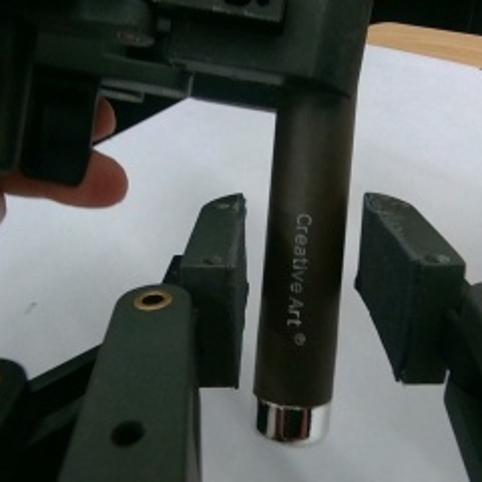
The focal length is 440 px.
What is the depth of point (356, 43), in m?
0.09
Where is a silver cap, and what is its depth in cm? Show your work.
Location: (290, 418)
Edges: (258, 421), (327, 425)
Size in the image = √((327 − 258)² + (425 − 421)²) = 69 px
True size ≈ 1.5 cm
Distance = focal length × true size / size in the image = 440 × 1.5 / 69 = 9.6 cm
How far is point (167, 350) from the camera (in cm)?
6.1
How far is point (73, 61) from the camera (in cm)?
11.5
